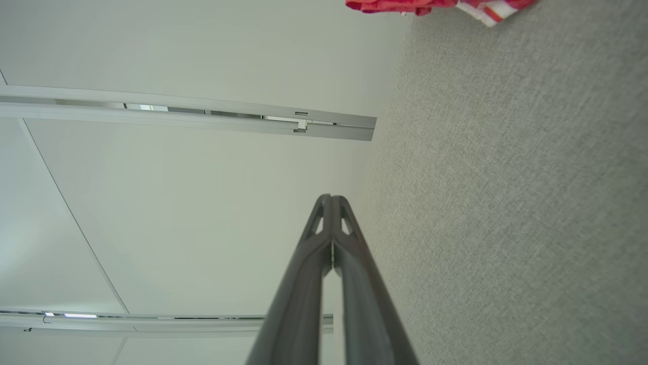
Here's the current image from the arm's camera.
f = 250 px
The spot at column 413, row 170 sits 25.6 cm from the camera.
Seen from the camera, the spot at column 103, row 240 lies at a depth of 80.7 cm.
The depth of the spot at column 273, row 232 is 83.9 cm.
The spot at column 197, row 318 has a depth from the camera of 106.7 cm.
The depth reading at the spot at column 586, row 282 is 10.7 cm.
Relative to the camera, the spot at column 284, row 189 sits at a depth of 75.4 cm.
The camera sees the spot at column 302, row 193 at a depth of 76.8 cm.
